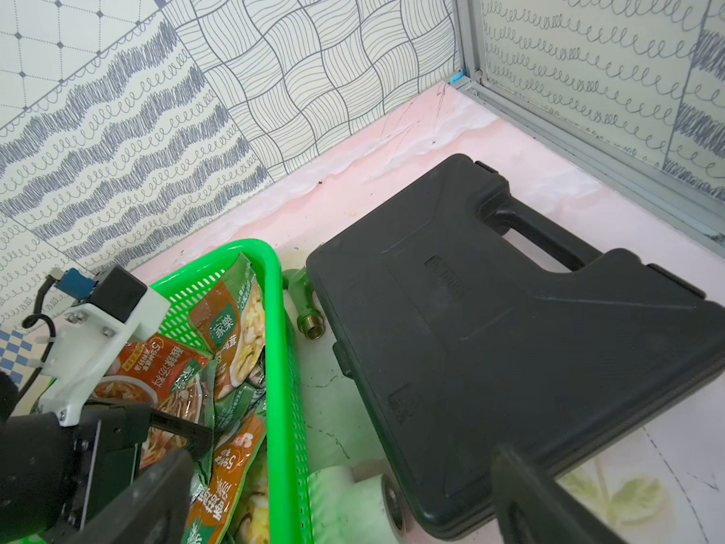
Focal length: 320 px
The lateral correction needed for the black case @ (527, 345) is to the right.
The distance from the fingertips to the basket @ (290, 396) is 11.0 centimetres.
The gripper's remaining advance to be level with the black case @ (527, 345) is 8.7 centimetres.
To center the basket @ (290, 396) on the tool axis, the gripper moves 3.0 centimetres to the left and 6.2 centimetres down.
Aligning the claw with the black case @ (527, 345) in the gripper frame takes 10.9 centimetres to the right and 2.6 centimetres down.
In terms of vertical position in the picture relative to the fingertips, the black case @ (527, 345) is further up.
